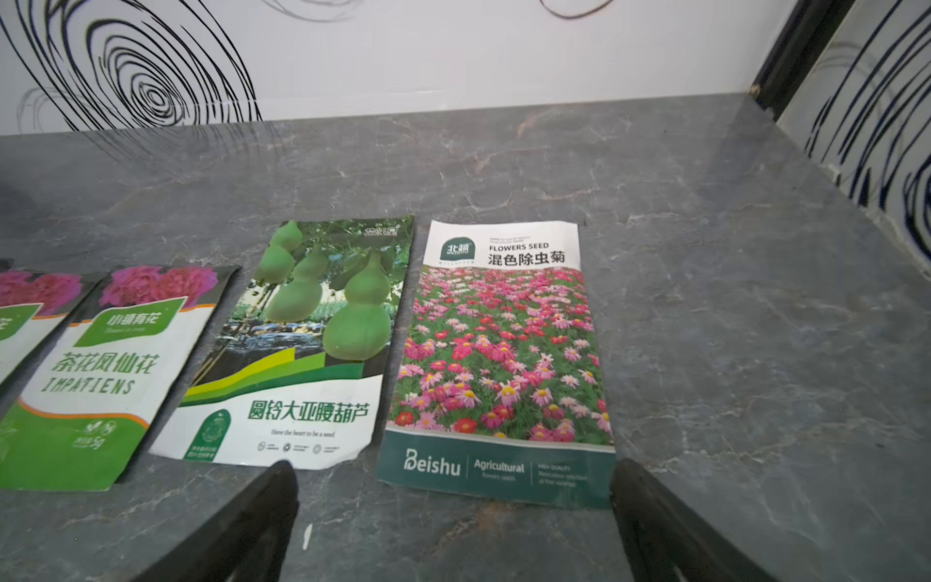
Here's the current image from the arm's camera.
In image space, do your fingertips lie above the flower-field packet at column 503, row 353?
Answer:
no
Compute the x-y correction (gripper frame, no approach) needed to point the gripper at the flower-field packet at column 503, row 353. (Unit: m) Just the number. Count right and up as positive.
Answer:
(0.027, -0.028)
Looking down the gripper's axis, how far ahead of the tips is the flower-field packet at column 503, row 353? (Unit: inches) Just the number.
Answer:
3.7
